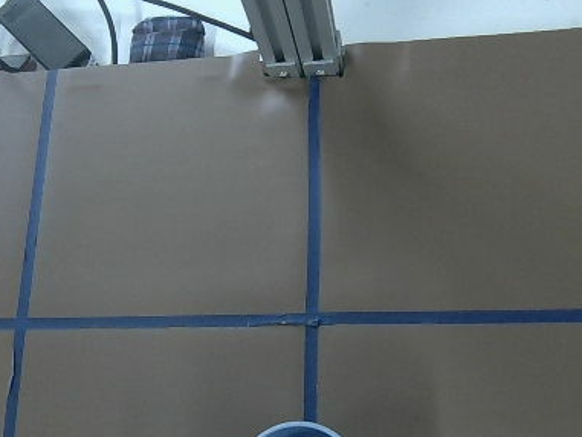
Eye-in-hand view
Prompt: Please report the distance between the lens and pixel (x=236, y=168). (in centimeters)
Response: The camera is 59.6cm from pixel (x=236, y=168).

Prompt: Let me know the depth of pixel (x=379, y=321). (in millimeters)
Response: Approximately 535mm.

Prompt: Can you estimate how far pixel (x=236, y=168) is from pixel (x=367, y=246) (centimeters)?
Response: Approximately 13.0cm.

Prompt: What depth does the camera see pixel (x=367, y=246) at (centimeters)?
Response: Close to 55.6cm.

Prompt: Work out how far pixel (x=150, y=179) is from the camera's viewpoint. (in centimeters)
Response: Roughly 60.6cm from the viewpoint.

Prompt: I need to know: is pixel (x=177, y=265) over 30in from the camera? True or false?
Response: False.

